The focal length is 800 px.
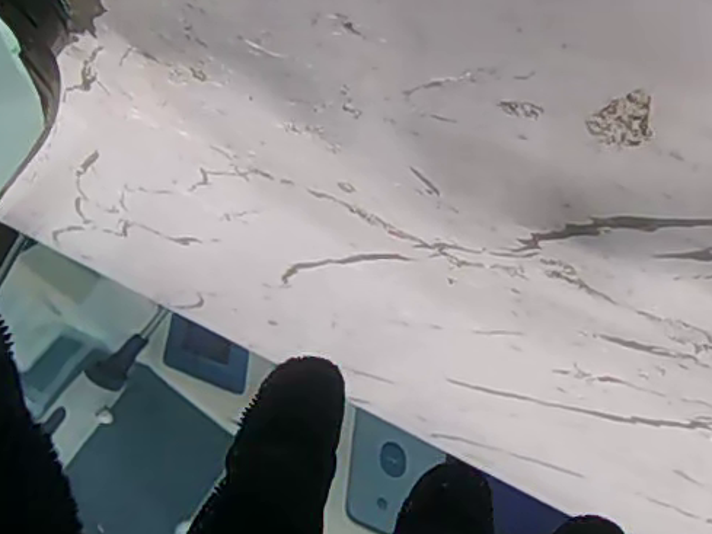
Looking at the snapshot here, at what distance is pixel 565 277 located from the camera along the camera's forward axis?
0.184m

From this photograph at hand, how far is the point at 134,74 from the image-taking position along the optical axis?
21.2 centimetres

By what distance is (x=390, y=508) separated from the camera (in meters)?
0.675

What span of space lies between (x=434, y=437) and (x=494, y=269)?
27.8cm

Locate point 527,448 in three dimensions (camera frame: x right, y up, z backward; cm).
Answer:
(7.8, -8.3, -36.0)

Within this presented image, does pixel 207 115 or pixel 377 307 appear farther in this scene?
pixel 377 307

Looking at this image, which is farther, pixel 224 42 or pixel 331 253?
pixel 331 253

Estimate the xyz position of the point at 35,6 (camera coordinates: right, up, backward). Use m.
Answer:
(-0.073, 0.059, -0.184)

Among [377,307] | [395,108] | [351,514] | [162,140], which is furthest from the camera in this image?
[351,514]

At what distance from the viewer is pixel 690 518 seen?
319 millimetres

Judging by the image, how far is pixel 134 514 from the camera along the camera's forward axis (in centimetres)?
68.6

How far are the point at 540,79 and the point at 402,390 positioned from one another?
280 mm

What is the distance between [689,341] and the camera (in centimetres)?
17.8

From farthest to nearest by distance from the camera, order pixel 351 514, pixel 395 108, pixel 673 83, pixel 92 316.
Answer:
pixel 92 316, pixel 351 514, pixel 395 108, pixel 673 83

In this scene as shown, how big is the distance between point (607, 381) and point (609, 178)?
0.351 ft

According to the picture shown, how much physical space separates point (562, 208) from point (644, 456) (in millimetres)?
155

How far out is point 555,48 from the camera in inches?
4.61

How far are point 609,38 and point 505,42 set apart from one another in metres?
0.017

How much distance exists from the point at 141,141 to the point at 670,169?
181mm

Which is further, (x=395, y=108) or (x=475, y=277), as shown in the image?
(x=475, y=277)

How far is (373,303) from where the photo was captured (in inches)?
11.21

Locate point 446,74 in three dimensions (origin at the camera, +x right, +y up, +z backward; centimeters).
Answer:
(1.6, 3.3, -13.8)

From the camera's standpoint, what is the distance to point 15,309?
2.614 ft
